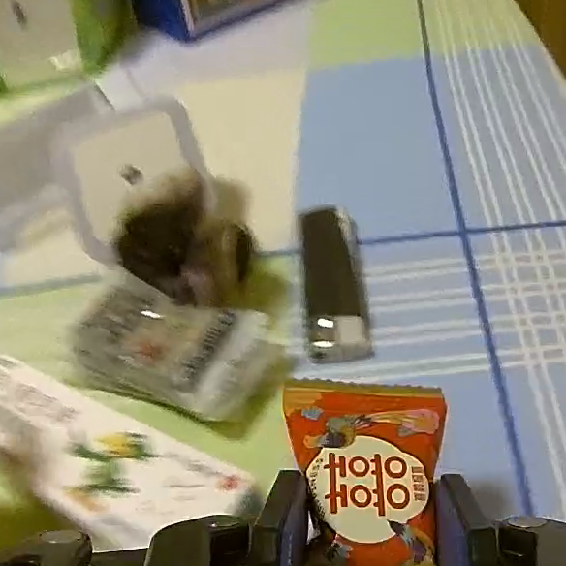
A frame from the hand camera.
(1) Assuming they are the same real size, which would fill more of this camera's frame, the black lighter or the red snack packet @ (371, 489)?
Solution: The red snack packet.
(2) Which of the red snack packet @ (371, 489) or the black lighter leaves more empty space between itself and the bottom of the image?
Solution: The black lighter.
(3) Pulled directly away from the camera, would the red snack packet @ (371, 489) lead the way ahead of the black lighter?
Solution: No.
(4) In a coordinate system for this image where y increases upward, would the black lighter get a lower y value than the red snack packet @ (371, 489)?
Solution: No.
